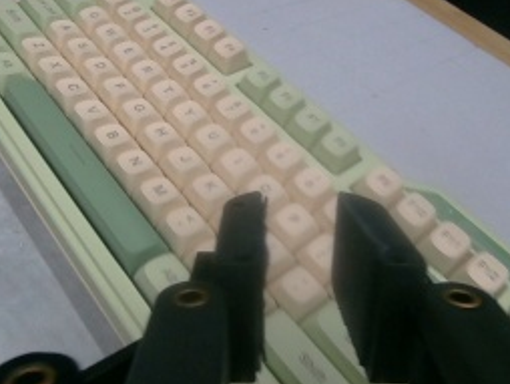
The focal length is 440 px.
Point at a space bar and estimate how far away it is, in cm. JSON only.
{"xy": [133, 242], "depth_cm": 16.4}
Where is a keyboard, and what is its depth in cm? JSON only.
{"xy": [145, 121], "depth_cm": 20.4}
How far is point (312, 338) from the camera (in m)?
0.155
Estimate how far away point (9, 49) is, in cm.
22.1
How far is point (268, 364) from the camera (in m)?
0.150
